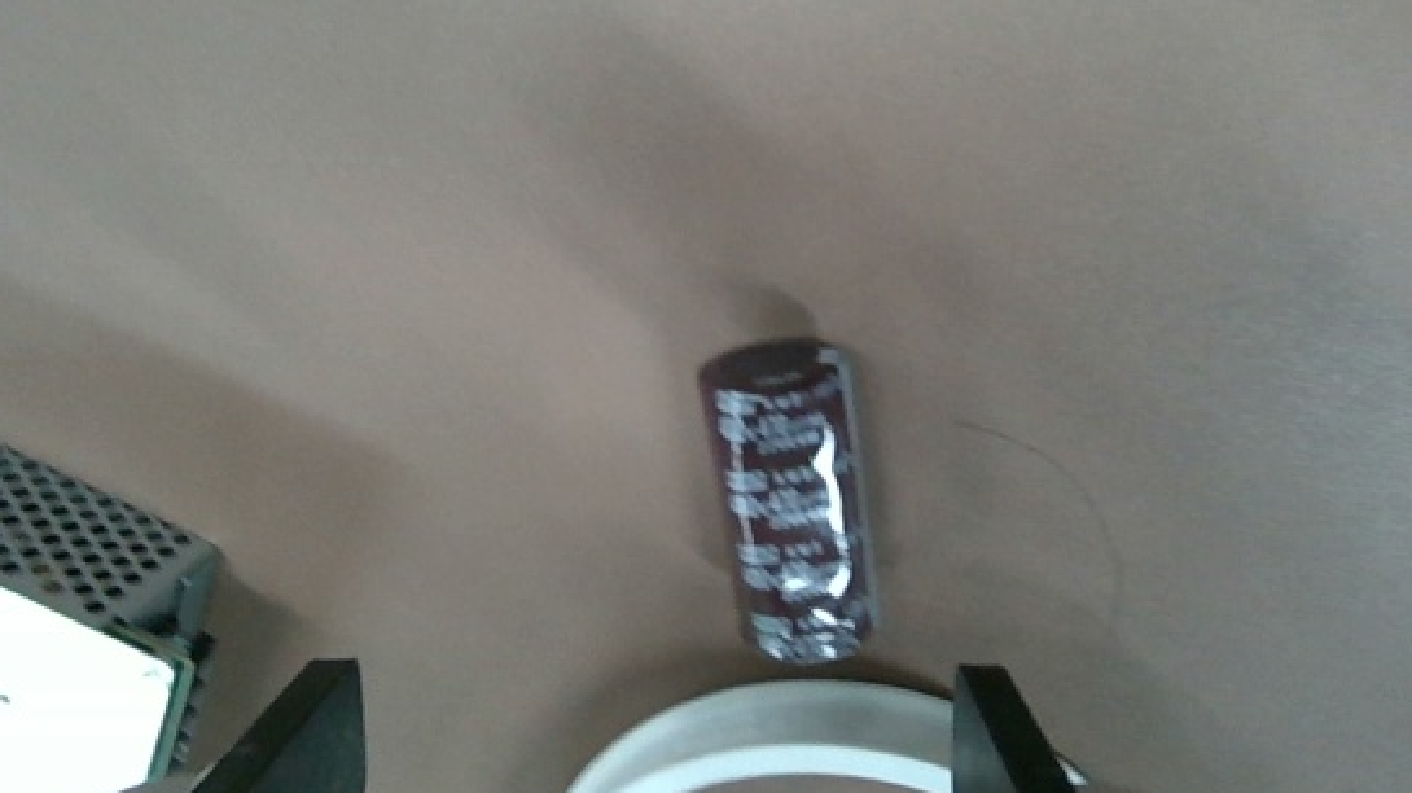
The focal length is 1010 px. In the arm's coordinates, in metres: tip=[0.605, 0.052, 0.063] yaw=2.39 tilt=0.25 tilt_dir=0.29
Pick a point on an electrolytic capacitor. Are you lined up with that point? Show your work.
Electrolytic capacitor: at (786, 501)
Where the gripper would land: (713, 517)
Error right in the image ≈ 0.018 m
Error up in the image ≈ 0.018 m
Image right, in the arm's axes = (cos(yaw), sin(yaw)) = (cos(2.39), sin(2.39)) = (-0.731, 0.683)
Image up, in the arm's axes = (-sin(yaw), cos(yaw)) = (-0.683, -0.731)
Move = error right · image right + error up · image up = 0.018 · (-0.731, 0.683) + 0.018 · (-0.683, -0.731) = (-0.025, -0.001) m
Goal = tip + move = (0.605, 0.052) + (-0.025, -0.001) = (0.580, 0.051) m
Length of the move = √((-0.025)² + (-0.001)²) = 0.025 m
Lined up (within 0.02 m)? 0.025 ≥ 0.02, so no
